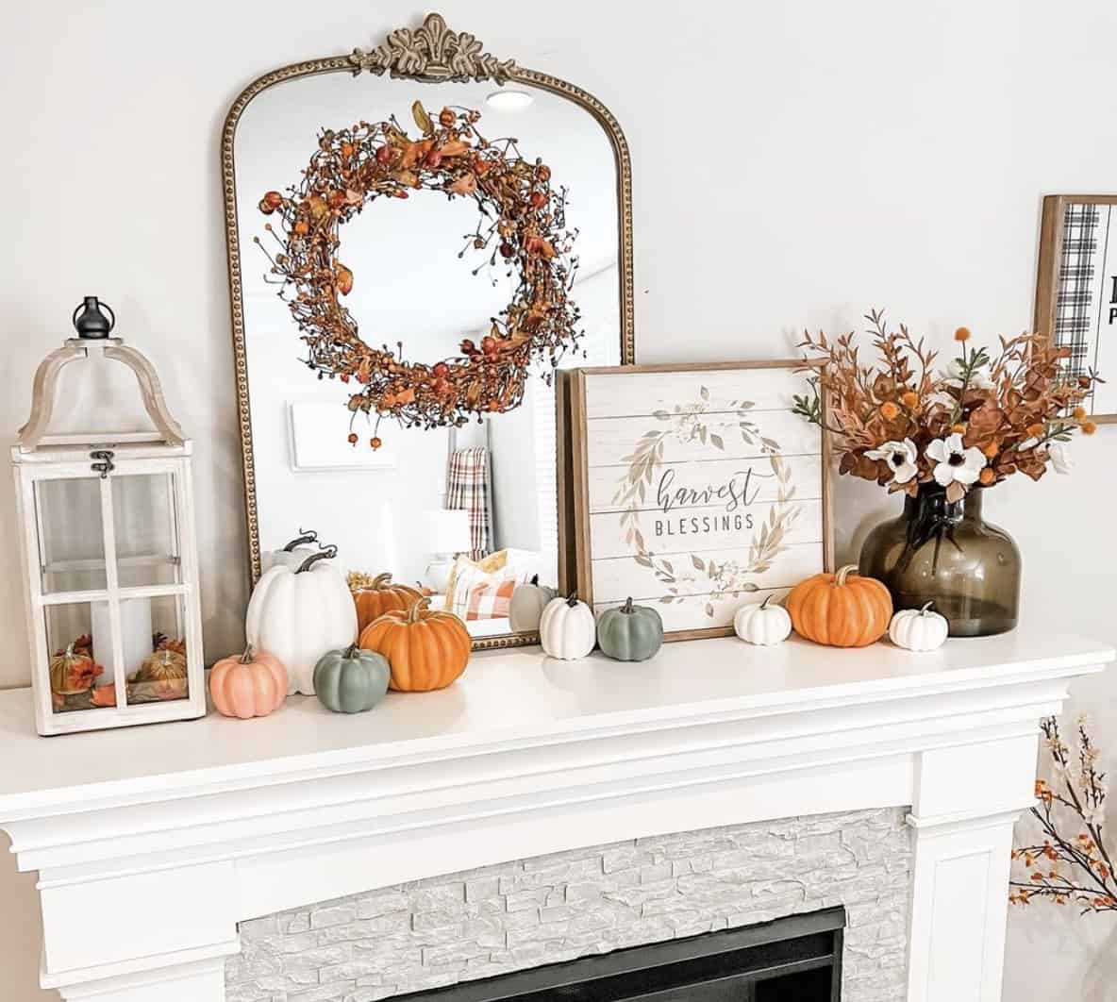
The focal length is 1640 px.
From where this photo was taken, how far away is the orange pumpkin near (419, 647)? Use a full sentence.
Answer: Looking through the camera, the orange pumpkin near (419, 647) is about 6.9 feet away.
Camera-to-bouquet of fall stems near (945, 409) range? Use a full sentence.
Answer: The bouquet of fall stems near (945, 409) has a depth from the camera of 7.7 feet.
camera to the white wooden lantern near (109, 554) distance pls
Use a full sentence.
Answer: The depth of the white wooden lantern near (109, 554) is 6.5 feet.
Along the viewing direction, how far away is the spot at pixel (490, 392)? Use a full sentence.
Answer: The spot at pixel (490, 392) sits 7.4 feet from the camera.
The dark green glass vase near (947, 562) is less than 17 feet from camera, true?
Answer: yes
the depth at the spot at pixel (817, 380)? Use a full sentence.
Answer: In camera coordinates, the spot at pixel (817, 380) has a depth of 7.8 feet.
